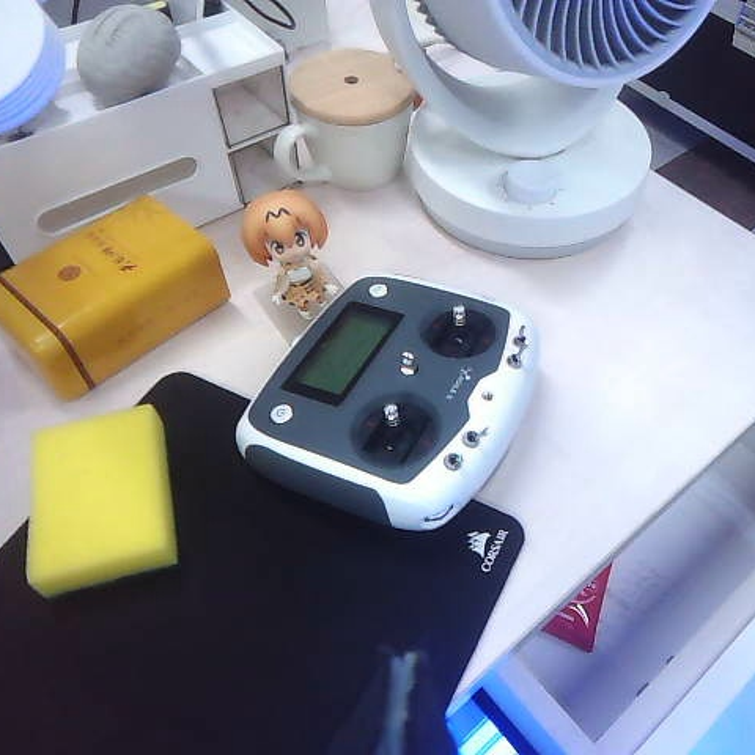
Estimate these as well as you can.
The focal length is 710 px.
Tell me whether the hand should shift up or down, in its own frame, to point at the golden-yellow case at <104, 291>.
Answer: down
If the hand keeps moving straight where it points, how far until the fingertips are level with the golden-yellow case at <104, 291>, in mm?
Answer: 368 mm
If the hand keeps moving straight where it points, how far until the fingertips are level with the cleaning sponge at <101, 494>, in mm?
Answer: 257 mm
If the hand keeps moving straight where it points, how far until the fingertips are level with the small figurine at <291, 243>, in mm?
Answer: 397 mm
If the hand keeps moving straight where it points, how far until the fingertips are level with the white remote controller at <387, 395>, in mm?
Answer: 310 mm
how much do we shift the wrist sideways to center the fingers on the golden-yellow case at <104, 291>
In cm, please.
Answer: 23 cm to the left
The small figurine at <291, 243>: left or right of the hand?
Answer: left
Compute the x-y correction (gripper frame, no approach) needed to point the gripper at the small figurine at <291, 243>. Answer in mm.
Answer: 115 mm to the left, 72 mm down
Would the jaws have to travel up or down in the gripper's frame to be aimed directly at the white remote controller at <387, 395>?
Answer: down
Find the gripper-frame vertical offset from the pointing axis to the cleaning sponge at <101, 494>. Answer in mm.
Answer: 174 mm down
